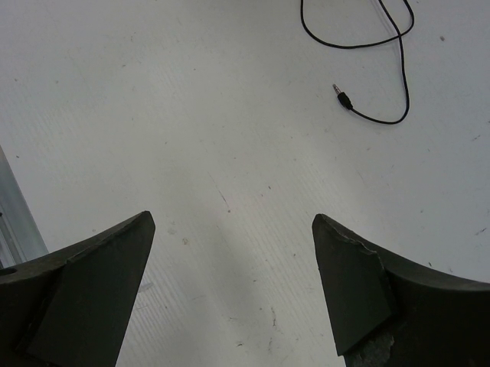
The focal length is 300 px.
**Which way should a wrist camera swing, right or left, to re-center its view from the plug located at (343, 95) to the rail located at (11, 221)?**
left

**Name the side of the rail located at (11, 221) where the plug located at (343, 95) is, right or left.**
right

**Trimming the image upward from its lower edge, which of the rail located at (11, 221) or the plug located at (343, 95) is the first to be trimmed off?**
the rail

